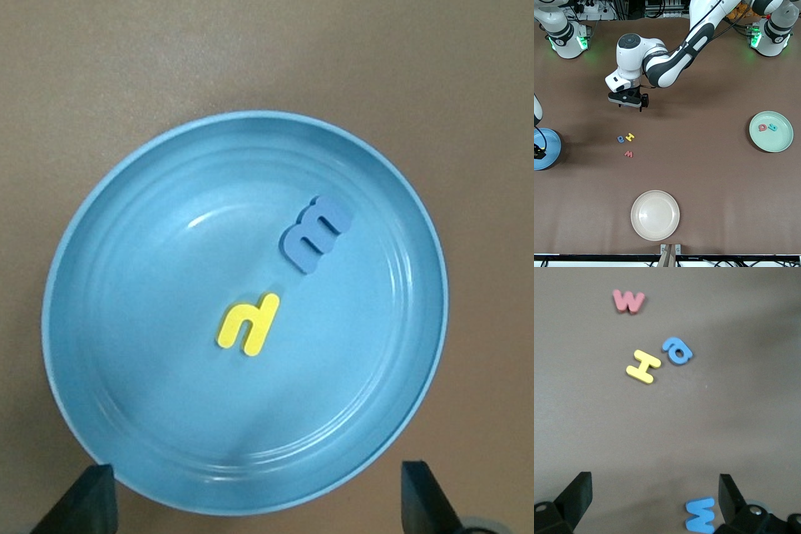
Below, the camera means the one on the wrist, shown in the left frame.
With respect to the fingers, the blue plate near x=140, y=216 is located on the left.
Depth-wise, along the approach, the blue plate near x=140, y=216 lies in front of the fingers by 0.068m.
